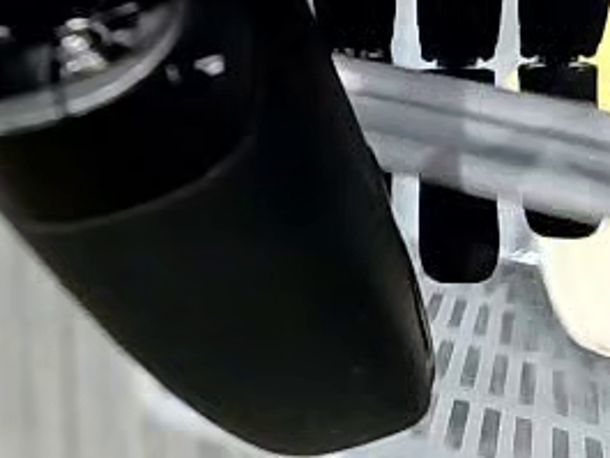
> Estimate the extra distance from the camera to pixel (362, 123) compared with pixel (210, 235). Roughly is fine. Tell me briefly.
That's about 0.05 meters.
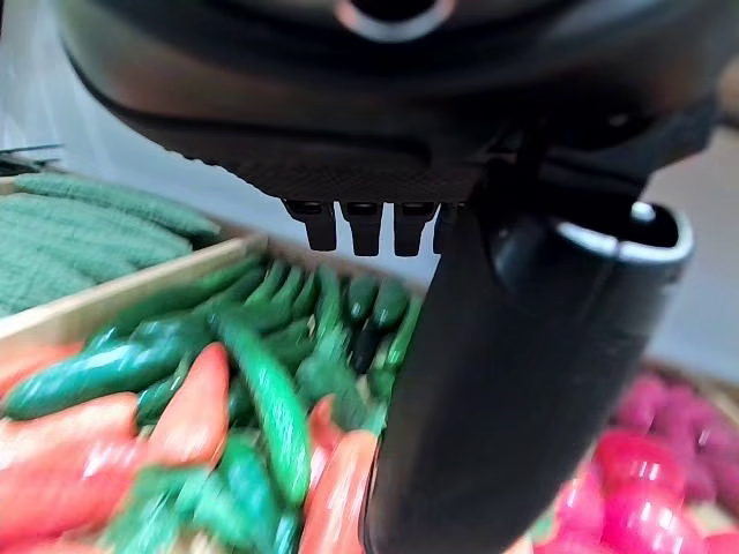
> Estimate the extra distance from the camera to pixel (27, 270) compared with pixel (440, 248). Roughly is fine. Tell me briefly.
That's about 0.22 meters.
